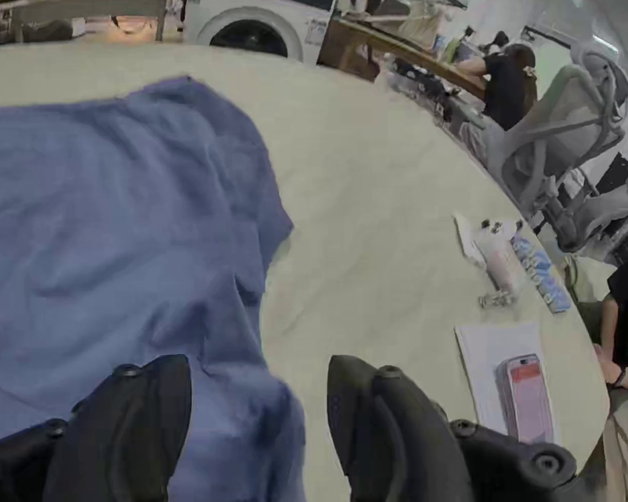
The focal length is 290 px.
What's the camera depth reading for the spot at pixel (397, 100)? Roughly is fine. Reply in plain English.
Approximately 827 millimetres.

Tell me the distance between the camera and the spot at pixel (143, 55). Roughly is fine. Reply in plain English.
Its depth is about 509 millimetres.

Which sits further from the lens, the spot at pixel (370, 345) or the spot at pixel (275, 176)? Reply in plain English.
The spot at pixel (275, 176) is further away.

What is the depth value of the spot at pixel (339, 115)? Roughly is fine. Reply in plain English.
The depth is 523 millimetres.

Taking depth into account, what's the distance between the spot at pixel (339, 115) and the spot at pixel (271, 158)? Roughly is fine. Reply in plain English.
Close to 261 millimetres.

